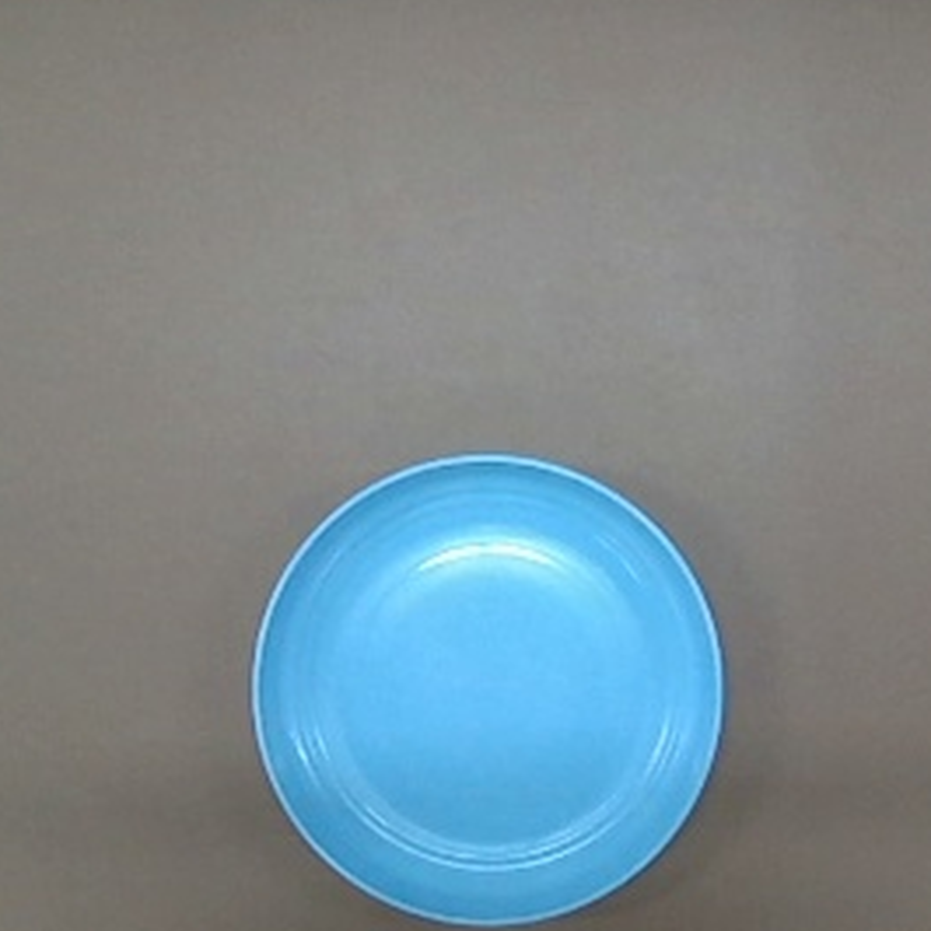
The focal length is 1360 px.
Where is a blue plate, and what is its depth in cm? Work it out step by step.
Position in the image: (484, 652)
Edges: (253, 689), (722, 689)
Apparent span = 722 - 253 = 469 px
Physical span ~ 19.8 cm
Distance from the camera = focal length * physical span / apparent span = 1360 * 19.8 / 469 = 57.4 cm
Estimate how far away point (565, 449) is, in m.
0.595
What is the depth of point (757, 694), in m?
0.592
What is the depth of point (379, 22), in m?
0.599
